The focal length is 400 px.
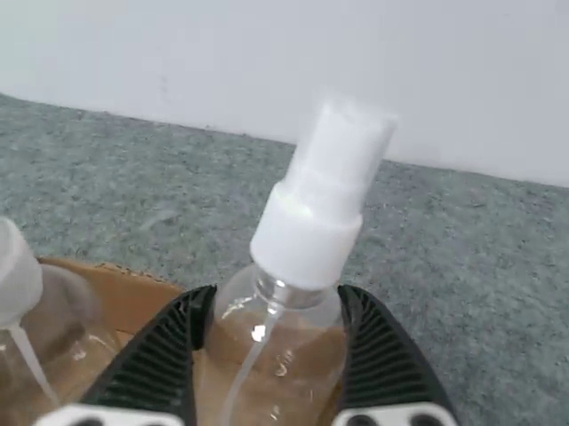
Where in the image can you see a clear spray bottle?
(276, 354)

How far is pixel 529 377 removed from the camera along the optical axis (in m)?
0.210

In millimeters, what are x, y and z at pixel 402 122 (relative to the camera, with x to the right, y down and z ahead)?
(84, -70, 307)

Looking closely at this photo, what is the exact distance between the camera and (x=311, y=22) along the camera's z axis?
27.2cm

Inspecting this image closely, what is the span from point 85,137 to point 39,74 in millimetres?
69

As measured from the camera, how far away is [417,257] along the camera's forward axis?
26.5 cm

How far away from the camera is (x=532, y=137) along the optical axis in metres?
0.297

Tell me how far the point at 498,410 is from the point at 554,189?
0.194 metres

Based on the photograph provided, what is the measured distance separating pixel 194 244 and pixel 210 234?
0.013 metres

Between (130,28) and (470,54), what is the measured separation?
9.55 inches

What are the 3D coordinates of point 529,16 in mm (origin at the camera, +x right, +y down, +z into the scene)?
(146, -122, 246)

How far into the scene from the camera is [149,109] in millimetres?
338

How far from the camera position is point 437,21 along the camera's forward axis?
257mm

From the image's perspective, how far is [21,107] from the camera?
0.350 metres

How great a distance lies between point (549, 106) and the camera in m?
0.280
